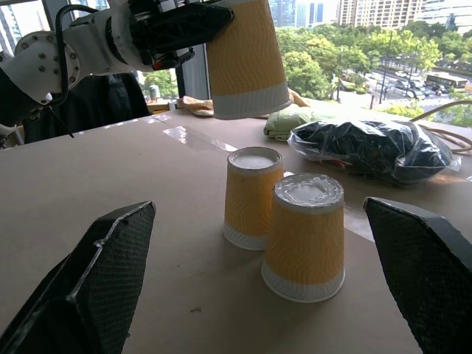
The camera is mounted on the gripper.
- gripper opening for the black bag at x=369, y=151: 7.6 centimetres
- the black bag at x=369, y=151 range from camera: 37.2 centimetres
